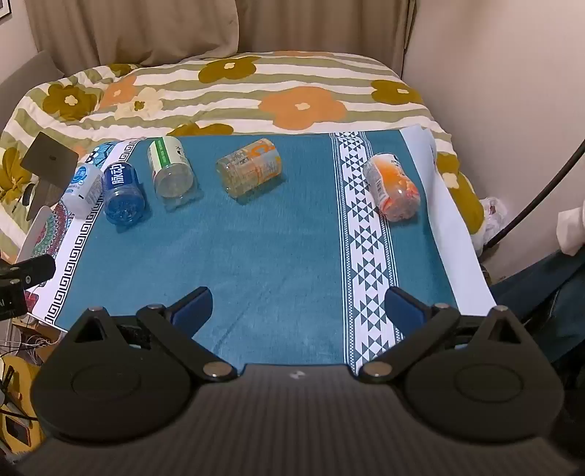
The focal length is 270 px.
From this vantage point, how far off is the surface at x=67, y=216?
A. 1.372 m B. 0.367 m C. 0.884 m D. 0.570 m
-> B
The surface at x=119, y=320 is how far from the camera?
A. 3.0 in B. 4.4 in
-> A
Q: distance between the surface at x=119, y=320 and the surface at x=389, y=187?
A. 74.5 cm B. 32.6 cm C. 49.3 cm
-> B
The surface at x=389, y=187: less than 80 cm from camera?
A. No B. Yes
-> B
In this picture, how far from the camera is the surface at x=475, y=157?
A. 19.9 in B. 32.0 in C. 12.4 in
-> B
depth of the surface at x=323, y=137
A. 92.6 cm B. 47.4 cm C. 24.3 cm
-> B
